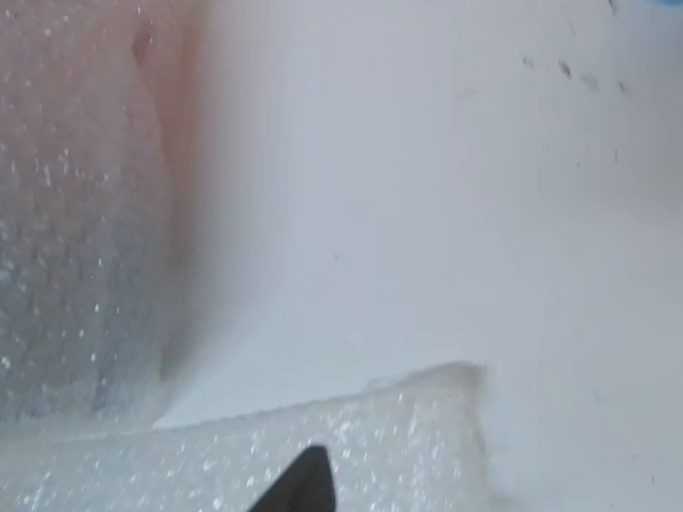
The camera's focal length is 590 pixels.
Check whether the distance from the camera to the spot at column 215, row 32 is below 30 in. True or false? True.
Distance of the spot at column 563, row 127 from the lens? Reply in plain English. The z-distance from the camera to the spot at column 563, row 127 is 26.0 cm.
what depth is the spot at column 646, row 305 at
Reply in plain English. In camera coordinates, the spot at column 646, row 305 has a depth of 22.7 cm.
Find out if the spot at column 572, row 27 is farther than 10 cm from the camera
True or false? True.
